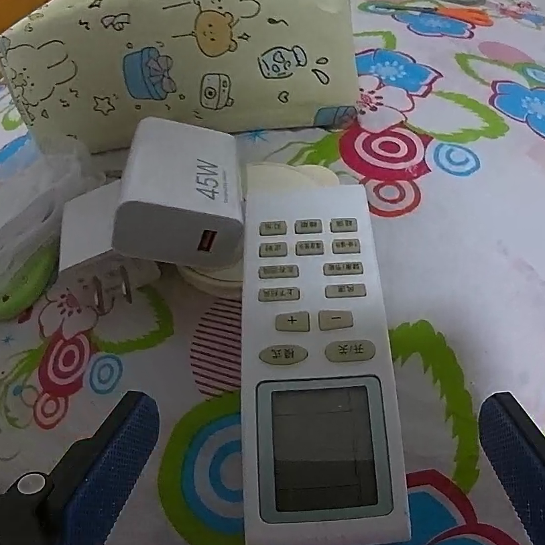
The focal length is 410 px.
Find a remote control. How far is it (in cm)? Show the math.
Pixel: (321, 360)
Edges: (241, 373), (391, 361)
Span in the image = √((391 − 241)² + (373 − 361)²) = 150 px
Physical span ≈ 4.3 cm
Depth = focal length × physical span / span in the image = 410 × 4.3 / 150 = 11.8 cm
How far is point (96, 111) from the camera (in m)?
0.194
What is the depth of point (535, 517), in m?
0.070
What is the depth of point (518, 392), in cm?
12.9
